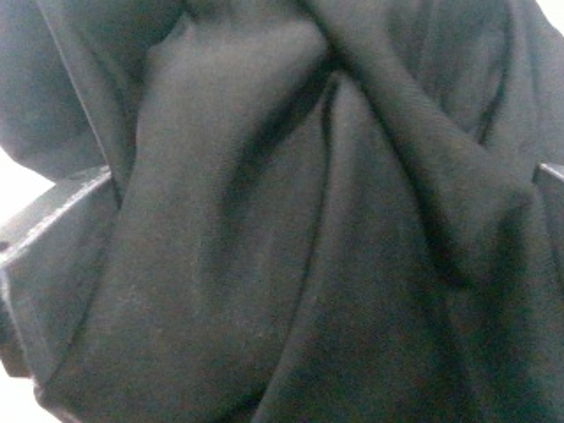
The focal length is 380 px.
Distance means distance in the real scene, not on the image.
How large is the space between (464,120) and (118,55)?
72 millimetres

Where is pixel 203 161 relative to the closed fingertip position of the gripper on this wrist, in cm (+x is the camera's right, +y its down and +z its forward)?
(-2.4, -0.4, -4.3)

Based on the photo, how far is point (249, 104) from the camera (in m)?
0.063

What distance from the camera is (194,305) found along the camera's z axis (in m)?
0.063

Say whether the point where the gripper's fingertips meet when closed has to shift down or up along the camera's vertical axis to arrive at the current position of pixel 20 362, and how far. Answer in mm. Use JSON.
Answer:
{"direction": "down", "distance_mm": 28}

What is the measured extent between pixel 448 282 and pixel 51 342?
0.070 metres

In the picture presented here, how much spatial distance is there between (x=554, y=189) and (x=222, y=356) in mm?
74

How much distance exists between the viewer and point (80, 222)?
0.071m

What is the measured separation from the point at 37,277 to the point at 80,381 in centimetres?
1.8

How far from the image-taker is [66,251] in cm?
6.7

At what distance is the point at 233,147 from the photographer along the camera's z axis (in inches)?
2.50

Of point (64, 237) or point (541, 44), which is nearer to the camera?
point (64, 237)

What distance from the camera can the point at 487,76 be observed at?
85 millimetres

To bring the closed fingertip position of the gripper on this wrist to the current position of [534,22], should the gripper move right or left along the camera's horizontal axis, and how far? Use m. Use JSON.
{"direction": "right", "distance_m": 0.052}

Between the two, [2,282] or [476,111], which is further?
[476,111]

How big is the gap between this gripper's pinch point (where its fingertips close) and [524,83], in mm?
57

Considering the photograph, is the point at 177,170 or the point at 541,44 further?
the point at 541,44

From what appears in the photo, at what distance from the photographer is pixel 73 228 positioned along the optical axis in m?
0.069

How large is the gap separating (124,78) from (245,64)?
0.084 ft

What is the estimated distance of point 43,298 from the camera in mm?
62

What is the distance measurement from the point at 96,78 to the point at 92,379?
52 mm

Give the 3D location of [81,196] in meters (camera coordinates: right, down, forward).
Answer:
(-0.037, -0.003, 0.072)

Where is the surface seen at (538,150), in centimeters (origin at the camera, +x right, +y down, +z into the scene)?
(6.1, -1.4, 8.7)

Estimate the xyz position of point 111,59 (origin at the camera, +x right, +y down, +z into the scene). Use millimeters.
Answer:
(-31, -28, 72)

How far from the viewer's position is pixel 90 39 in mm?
70
